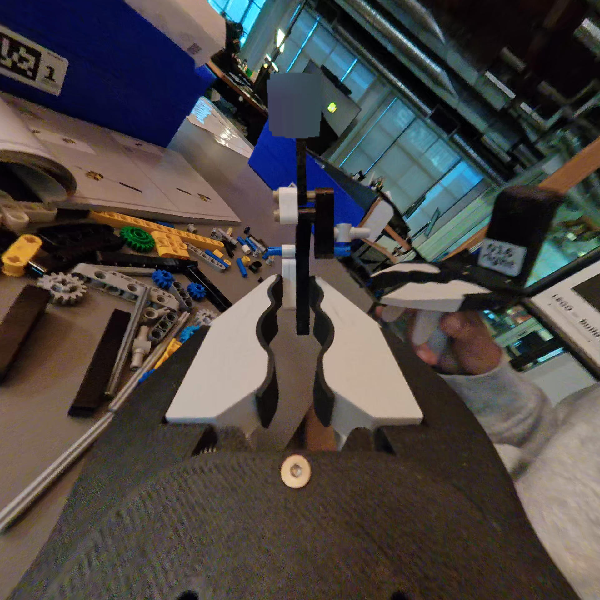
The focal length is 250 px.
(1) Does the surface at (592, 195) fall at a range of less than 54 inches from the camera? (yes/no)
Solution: no
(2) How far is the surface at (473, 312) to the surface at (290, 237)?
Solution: about 11.1 inches
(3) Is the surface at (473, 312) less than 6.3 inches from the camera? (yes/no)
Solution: no
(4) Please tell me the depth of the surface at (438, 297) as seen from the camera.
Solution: about 7.6 inches
